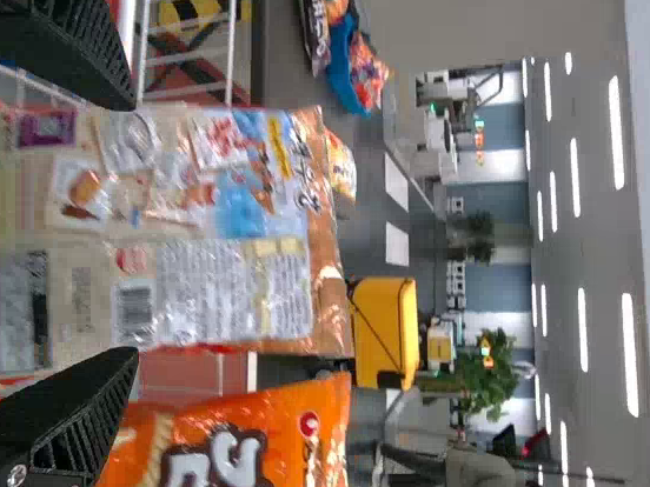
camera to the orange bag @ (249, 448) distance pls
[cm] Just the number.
25
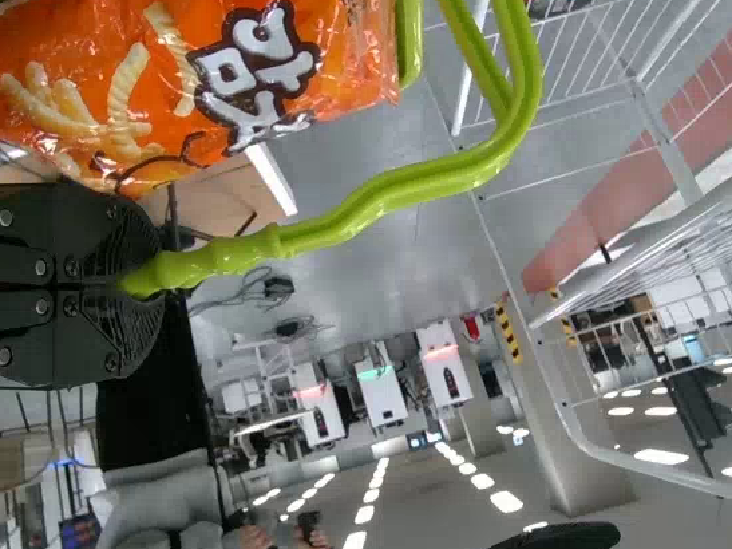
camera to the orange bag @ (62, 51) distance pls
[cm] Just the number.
19
